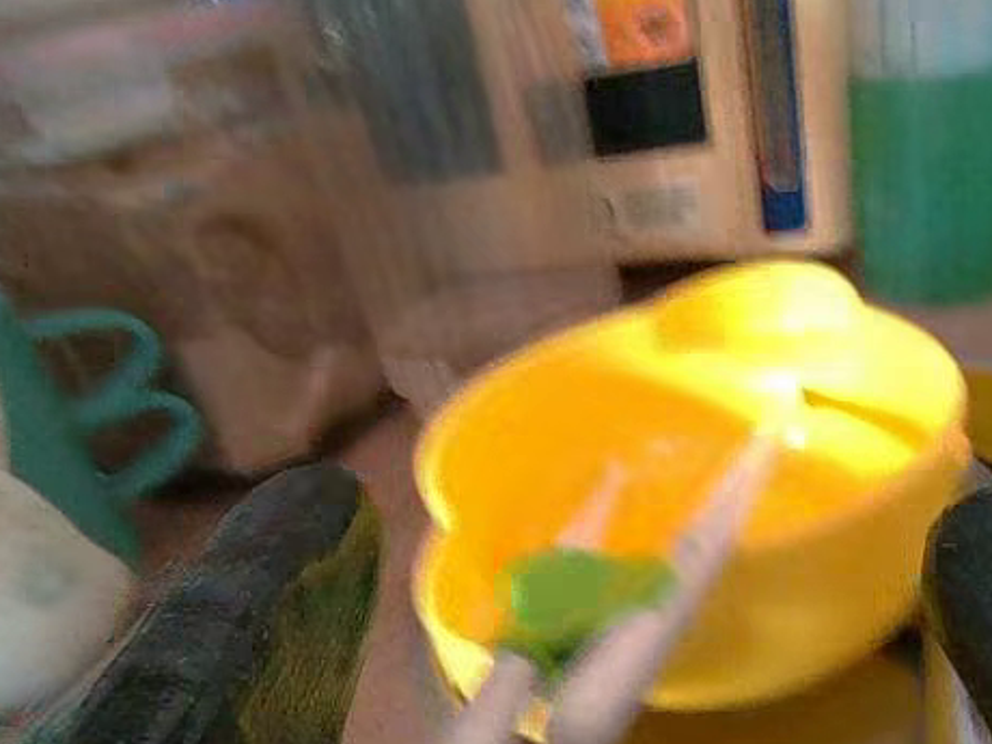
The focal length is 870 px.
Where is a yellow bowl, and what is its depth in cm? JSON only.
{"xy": [656, 389], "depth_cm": 22.4}
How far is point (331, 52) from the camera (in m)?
0.259
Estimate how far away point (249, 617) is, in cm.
6.8
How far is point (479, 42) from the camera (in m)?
0.268
